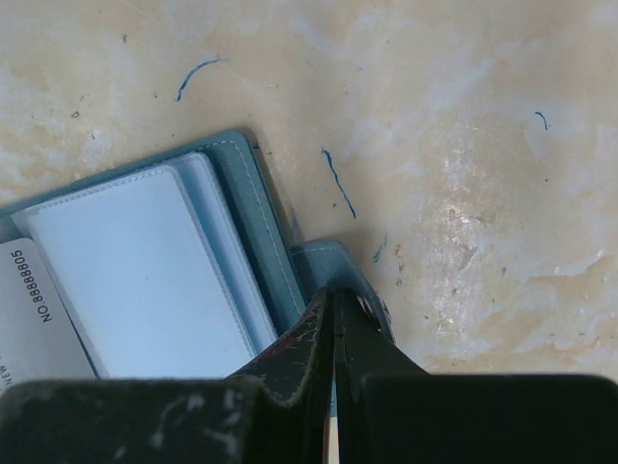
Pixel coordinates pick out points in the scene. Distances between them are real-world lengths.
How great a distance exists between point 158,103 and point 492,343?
138 millimetres

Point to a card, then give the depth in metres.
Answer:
(15, 314), 0.147 metres

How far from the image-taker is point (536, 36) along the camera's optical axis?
0.409 ft

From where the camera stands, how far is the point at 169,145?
14.4 cm

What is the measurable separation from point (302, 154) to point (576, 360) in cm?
12.2

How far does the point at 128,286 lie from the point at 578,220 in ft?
0.491

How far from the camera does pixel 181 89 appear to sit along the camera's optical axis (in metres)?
0.139

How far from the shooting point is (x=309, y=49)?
132 millimetres

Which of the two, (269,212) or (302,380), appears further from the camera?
(269,212)

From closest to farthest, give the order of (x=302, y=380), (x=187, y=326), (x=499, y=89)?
1. (x=302, y=380)
2. (x=499, y=89)
3. (x=187, y=326)

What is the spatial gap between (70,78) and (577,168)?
162 mm

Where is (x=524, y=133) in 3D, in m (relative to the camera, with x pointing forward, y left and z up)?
(0.132, -0.068, 0.031)

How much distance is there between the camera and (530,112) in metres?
0.130

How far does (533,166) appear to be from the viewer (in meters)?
0.134

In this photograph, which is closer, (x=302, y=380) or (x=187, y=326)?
(x=302, y=380)

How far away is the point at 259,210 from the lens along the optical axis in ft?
0.473

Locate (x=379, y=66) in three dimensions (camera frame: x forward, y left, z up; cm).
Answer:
(13.2, -2.1, 5.0)

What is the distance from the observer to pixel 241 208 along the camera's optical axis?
0.144 metres
